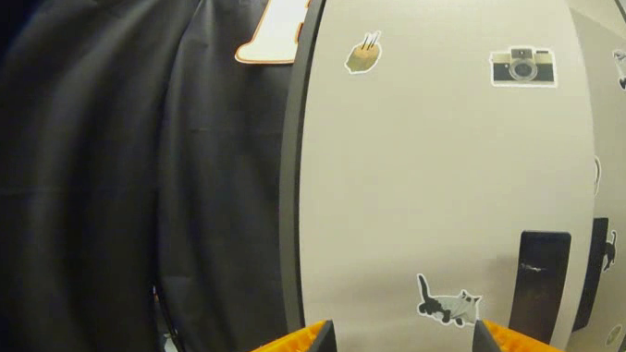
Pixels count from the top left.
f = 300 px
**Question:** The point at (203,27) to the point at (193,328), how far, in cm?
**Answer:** Close to 86.4 cm.

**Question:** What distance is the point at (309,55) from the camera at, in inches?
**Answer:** Maybe 11.6 in.

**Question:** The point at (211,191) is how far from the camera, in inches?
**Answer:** 26.3 in, roughly.

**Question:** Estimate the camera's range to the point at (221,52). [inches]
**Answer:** It's roughly 26.4 in from the lens.

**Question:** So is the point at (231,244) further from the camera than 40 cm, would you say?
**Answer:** yes

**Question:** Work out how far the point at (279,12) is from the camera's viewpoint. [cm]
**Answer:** Roughly 64.2 cm from the viewpoint.

